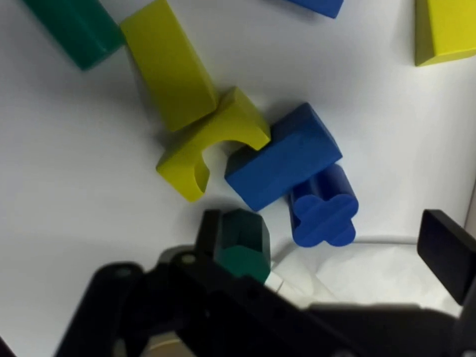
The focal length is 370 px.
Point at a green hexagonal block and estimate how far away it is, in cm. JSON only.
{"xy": [247, 245], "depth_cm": 20.4}
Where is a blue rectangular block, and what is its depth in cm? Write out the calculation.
Pixel: (284, 158)
Endpoints: (235, 191), (326, 128)
Span in pixels = sqrt((326 - 235)^2 + (191 - 128)^2) = 111 px
True span ≈ 5.7 cm
Distance = focal length * true span / span in pixels = 370 * 5.7 / 111 = 19.0 cm
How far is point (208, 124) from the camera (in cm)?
18.2
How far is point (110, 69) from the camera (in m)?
0.204
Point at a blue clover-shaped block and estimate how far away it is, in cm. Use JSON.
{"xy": [325, 220], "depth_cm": 18.7}
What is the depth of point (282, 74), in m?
0.207
